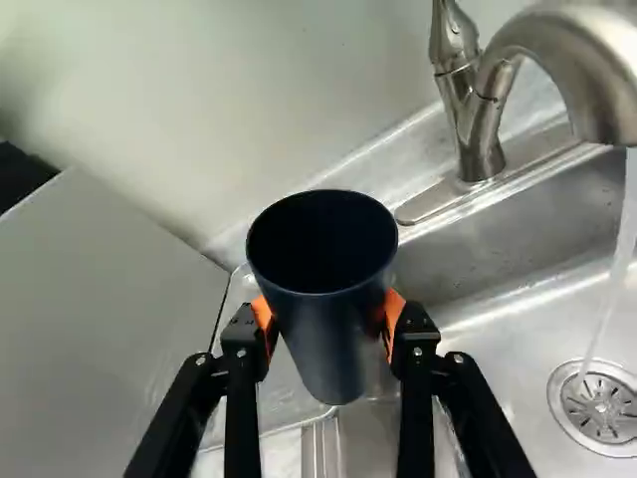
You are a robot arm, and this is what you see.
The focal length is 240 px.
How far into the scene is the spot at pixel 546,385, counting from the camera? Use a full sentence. The camera sees the spot at pixel 546,385 at a depth of 0.315m.
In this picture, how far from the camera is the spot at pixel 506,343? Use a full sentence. From the lens, the spot at pixel 506,343 is about 0.367m away.
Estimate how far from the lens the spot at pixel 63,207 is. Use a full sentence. The distance from the camera to the spot at pixel 63,207 is 0.294m.
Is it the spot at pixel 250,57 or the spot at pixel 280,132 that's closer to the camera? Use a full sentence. From the camera's viewpoint, the closer of the spot at pixel 250,57 and the spot at pixel 280,132 is the spot at pixel 250,57.
